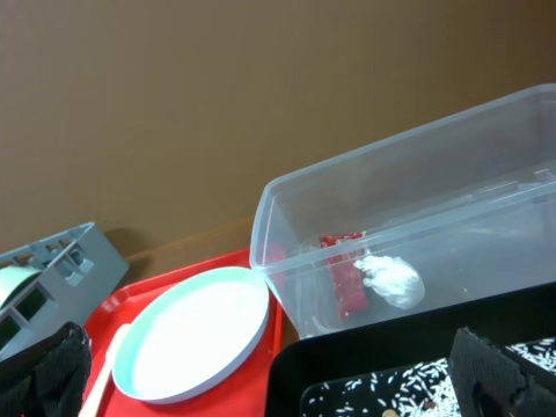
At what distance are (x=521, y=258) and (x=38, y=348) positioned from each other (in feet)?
0.98

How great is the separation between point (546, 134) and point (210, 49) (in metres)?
0.43

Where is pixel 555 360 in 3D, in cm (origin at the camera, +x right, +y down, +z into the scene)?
(18.2, 10.0, 24.9)

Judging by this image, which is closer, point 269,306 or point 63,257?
point 269,306

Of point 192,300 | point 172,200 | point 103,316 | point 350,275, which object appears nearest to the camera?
point 350,275

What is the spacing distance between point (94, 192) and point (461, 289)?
59.8 cm

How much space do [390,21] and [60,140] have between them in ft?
1.79

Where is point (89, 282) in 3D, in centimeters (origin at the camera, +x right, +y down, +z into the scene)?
(-29.1, 11.4, 57.1)

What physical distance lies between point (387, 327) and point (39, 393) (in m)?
0.25

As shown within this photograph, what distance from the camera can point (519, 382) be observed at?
0.07 m

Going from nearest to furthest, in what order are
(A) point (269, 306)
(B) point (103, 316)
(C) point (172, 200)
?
(A) point (269, 306)
(B) point (103, 316)
(C) point (172, 200)

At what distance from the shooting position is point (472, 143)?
408 mm

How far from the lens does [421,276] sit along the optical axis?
0.28 meters

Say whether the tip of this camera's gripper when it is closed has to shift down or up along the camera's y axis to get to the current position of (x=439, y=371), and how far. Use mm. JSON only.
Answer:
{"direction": "down", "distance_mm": 83}

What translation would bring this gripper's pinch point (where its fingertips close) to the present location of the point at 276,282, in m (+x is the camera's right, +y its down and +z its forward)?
(0.001, 0.023, 0.197)

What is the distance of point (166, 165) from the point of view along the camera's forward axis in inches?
24.49

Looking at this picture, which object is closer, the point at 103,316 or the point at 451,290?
the point at 451,290

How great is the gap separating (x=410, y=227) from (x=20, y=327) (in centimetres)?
47.5

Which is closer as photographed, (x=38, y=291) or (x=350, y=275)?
(x=350, y=275)

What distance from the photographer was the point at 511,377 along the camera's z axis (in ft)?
0.24

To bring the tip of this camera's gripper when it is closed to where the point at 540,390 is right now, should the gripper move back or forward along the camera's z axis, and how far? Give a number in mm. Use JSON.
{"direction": "back", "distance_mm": 29}

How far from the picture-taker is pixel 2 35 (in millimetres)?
546

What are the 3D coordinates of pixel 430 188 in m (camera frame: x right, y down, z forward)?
(0.176, -0.023, 0.437)

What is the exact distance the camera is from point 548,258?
0.895 ft

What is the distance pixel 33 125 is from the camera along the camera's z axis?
605 mm

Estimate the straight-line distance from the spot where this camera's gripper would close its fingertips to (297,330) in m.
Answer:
0.27

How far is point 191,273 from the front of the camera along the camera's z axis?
0.53 m
